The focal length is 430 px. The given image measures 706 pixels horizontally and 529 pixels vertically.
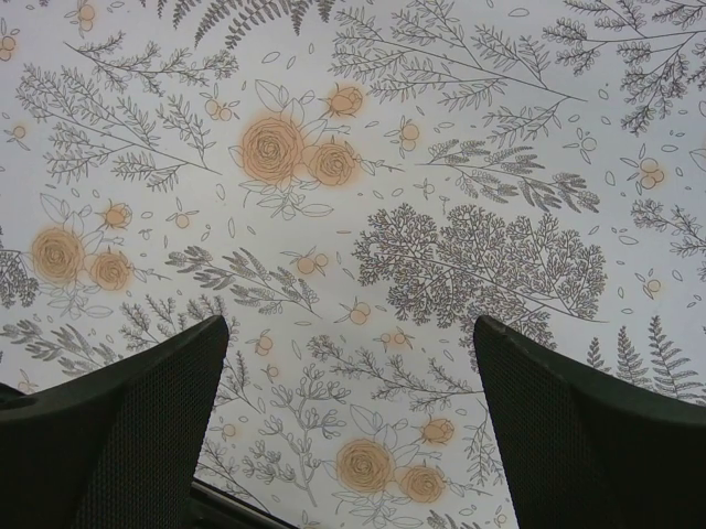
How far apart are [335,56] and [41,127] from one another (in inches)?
8.19

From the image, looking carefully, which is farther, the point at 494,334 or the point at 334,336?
the point at 334,336

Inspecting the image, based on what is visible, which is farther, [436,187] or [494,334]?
[436,187]

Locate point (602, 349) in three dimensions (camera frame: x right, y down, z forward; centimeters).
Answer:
(15.6, 5.0, 26.8)

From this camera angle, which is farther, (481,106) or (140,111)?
(140,111)

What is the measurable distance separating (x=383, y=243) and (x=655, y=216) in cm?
16.4

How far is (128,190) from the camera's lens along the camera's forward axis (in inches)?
11.49

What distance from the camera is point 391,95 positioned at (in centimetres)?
26.6

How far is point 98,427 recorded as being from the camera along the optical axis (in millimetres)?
75

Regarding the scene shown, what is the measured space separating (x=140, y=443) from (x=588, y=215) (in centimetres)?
26.3

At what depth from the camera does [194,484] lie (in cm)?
30.9

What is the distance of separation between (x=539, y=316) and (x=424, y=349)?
0.075 metres

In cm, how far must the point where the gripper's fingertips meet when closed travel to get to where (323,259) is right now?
13.6

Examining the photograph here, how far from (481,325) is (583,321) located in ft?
0.524

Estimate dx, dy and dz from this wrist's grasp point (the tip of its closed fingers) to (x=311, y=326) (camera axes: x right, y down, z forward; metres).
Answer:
(-0.026, 0.019, 0.138)

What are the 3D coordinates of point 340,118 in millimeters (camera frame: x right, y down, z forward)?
(-8, -95, 271)

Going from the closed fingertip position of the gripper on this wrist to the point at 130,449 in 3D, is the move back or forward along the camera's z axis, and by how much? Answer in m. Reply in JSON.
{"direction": "back", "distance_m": 0.064}

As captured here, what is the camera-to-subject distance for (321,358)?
28.9 centimetres

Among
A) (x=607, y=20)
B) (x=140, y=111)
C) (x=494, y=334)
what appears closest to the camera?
(x=494, y=334)

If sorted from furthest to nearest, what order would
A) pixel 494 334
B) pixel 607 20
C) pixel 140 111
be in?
1. pixel 140 111
2. pixel 607 20
3. pixel 494 334

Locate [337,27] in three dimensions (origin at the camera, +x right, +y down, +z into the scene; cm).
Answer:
(-1.0, -15.0, 26.6)

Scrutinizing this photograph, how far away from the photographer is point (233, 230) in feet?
0.940

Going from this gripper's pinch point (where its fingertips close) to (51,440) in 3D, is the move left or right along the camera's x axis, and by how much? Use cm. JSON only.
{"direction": "left", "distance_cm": 4.4}

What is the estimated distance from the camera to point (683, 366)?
26.4 centimetres

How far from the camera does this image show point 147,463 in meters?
0.092

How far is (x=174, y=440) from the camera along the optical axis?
0.106 meters

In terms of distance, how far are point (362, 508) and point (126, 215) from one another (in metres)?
0.259
